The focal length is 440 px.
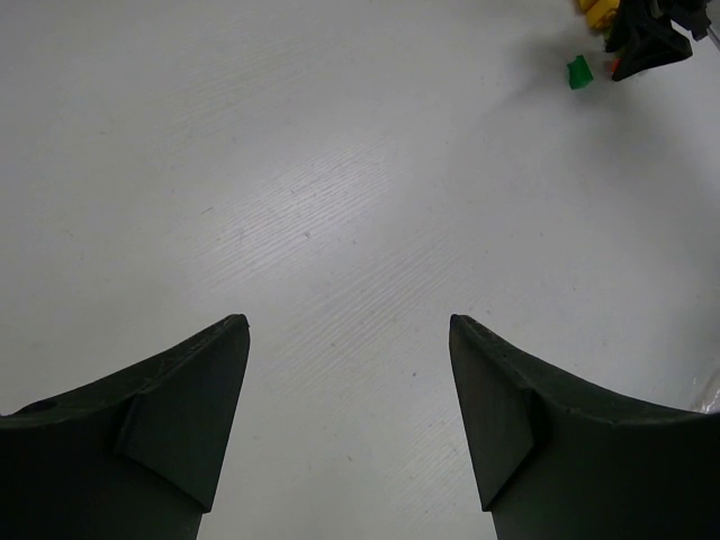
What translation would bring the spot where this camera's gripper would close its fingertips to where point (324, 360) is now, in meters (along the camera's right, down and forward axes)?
(-0.025, 0.051, 0.203)

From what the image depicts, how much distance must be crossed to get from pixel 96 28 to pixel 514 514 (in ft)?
1.461

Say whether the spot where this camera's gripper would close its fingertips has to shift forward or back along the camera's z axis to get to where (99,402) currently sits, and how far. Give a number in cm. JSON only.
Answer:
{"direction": "back", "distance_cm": 7.1}

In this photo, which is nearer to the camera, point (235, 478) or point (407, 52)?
point (235, 478)

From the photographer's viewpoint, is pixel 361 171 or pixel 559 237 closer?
pixel 361 171

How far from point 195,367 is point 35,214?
0.295 metres

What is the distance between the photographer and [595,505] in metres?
0.060

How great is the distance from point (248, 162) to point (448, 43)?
0.257m

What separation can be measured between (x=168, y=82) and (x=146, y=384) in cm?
35.3

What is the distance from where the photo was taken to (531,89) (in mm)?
482

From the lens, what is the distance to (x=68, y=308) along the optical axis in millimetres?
308

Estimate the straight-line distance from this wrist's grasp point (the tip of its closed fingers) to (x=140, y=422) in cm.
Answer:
7.9

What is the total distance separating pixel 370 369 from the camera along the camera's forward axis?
36.1cm

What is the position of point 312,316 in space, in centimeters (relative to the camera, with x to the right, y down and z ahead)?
(-4.1, 3.3, 35.7)

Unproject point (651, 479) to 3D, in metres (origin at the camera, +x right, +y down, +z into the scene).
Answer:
(0.033, 0.023, 0.050)

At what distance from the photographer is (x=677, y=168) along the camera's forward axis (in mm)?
522

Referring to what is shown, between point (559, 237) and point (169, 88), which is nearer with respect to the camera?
point (169, 88)

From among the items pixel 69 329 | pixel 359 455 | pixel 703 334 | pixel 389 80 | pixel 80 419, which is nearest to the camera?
pixel 80 419

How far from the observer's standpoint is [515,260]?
0.426 meters

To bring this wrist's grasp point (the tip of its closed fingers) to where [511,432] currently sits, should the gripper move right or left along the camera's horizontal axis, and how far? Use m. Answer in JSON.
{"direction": "right", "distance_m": 0.035}

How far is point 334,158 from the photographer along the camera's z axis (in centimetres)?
39.4

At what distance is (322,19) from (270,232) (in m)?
0.223

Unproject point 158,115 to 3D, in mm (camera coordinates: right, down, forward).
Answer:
(-167, -131, 356)

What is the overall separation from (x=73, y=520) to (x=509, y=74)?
1.724ft

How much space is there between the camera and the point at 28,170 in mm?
320

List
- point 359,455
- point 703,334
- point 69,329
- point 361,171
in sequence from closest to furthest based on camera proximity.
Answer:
point 69,329 → point 359,455 → point 361,171 → point 703,334

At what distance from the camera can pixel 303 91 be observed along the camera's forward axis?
399 mm
